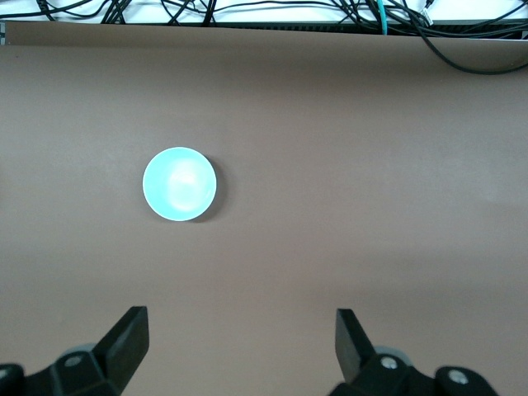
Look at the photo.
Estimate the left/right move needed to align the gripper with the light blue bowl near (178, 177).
With respect to the gripper tips, the lateral displacement of the light blue bowl is 0.137 m left.
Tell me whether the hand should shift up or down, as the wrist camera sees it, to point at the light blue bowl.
The gripper, to aim squarely at the light blue bowl, must move in the image up.
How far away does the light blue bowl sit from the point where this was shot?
In camera coordinates, the light blue bowl has a depth of 0.555 m.
